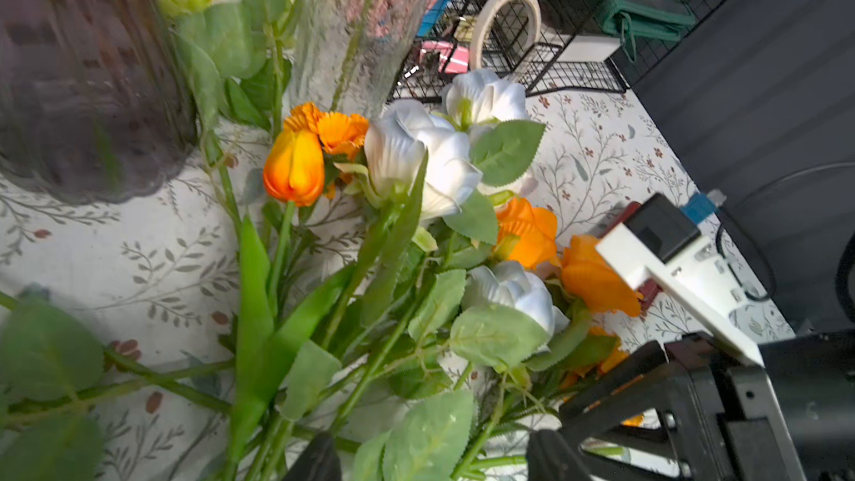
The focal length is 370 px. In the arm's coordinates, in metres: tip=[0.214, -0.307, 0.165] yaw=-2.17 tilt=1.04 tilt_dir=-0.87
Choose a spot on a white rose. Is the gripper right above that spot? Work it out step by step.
White rose: pixel (416, 159)
Where the gripper would land: (323, 456)
Offset right in the picture ≈ 0.013 m
Offset up in the picture ≈ 0.131 m
Picture right, in the arm's axes = (cos(yaw), sin(yaw)) = (cos(-2.17), sin(-2.17)) = (-0.564, -0.826)
Picture up, in the arm's axes = (-sin(yaw), cos(yaw)) = (0.826, -0.564)
Move = offset right × picture right + offset up × picture up = 0.013 × (-0.564, -0.826) + 0.131 × (0.826, -0.564) = (0.101, -0.085) m
New position = tip + move = (0.214, -0.307) + (0.101, -0.085) = (0.315, -0.392) m
Distance to move = √(0.101² + (-0.085)²) = 0.132 m
Lined up (within 0.02 m)? 0.132 ≥ 0.02, so no
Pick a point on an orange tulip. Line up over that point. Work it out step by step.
Orange tulip: pixel (295, 167)
Where the gripper would land: (323, 456)
Offset right in the picture ≈ -0.045 m
Offset up in the picture ≈ 0.135 m
Picture right, in the arm's axes = (cos(yaw), sin(yaw)) = (cos(-2.17), sin(-2.17)) = (-0.564, -0.826)
Picture up, in the arm's axes = (-sin(yaw), cos(yaw)) = (0.826, -0.564)
Move = offset right × picture right + offset up × picture up = -0.045 × (-0.564, -0.826) + 0.135 × (0.826, -0.564) = (0.137, -0.039) m
New position = tip + move = (0.214, -0.307) + (0.137, -0.039) = (0.351, -0.346) m
Distance to move = √(0.137² + (-0.039)²) = 0.142 m
Lined up to begin with (within 0.02 m)? 0.142 ≥ 0.02, so no
